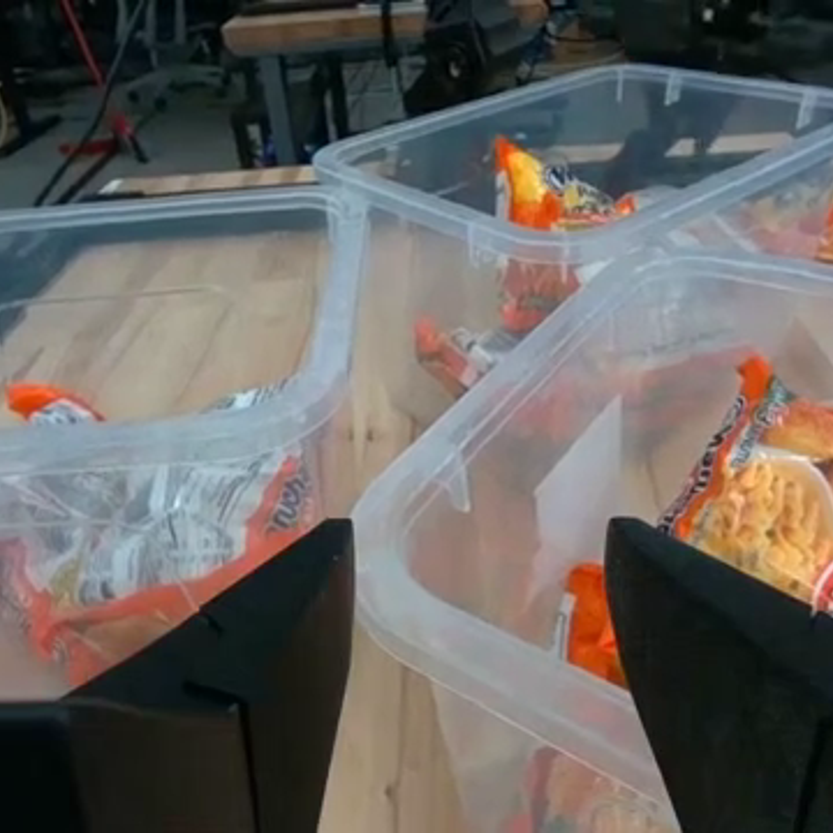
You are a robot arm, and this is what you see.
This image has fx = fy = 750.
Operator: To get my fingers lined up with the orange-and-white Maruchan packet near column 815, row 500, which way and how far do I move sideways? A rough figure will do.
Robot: 107 mm to the right
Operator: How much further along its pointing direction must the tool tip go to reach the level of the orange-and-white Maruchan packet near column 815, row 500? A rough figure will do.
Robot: 100 mm
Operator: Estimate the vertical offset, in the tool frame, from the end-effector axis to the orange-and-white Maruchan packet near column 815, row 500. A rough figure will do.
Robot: 40 mm down
